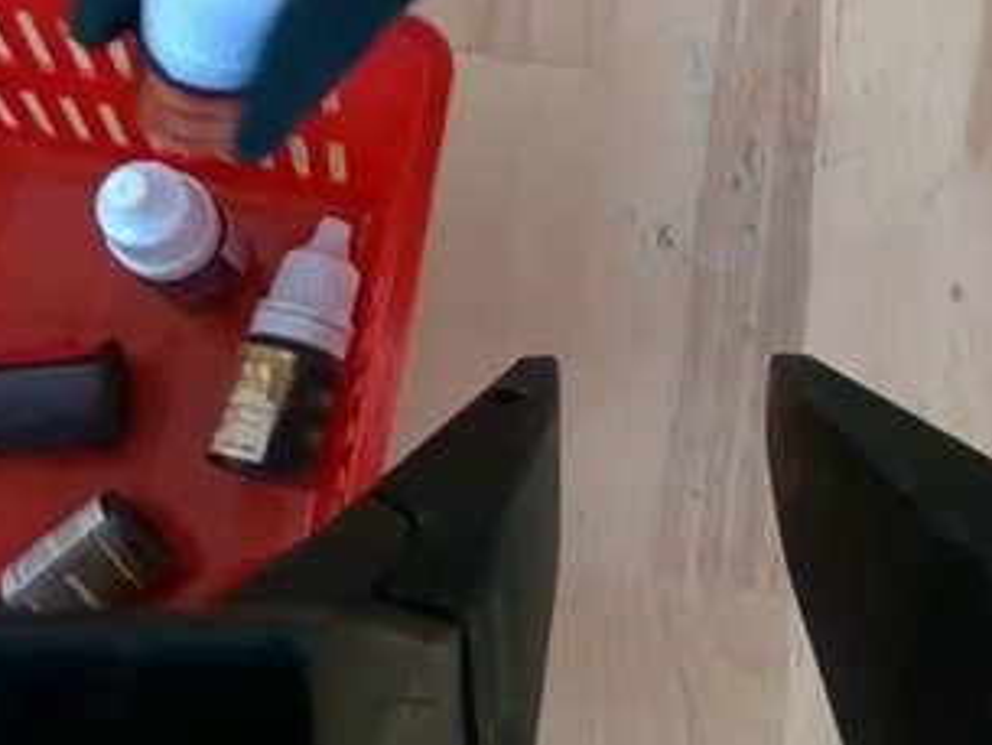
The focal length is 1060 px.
Is there more horizontal room between the small white-capped bottle located at column 167, row 229 and the right edge of the photo than between it and the left edge?
=> Yes
Which side edge of the image is the tiny white-capped bottle located at column 287, row 362 not close to, left or right?
=> Right
